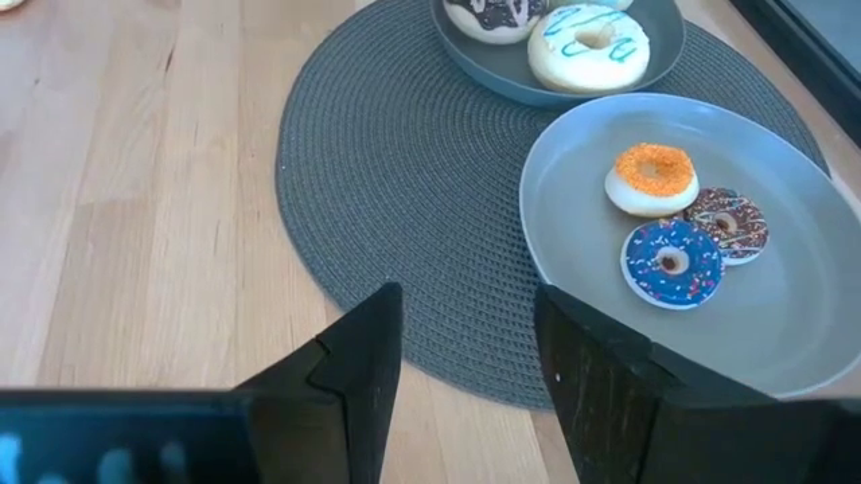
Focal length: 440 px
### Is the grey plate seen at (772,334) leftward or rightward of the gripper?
I'm going with right.

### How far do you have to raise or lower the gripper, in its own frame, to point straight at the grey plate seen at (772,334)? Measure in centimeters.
Move 7.0 cm down.

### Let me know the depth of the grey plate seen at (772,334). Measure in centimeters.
Close to 22.7 cm.

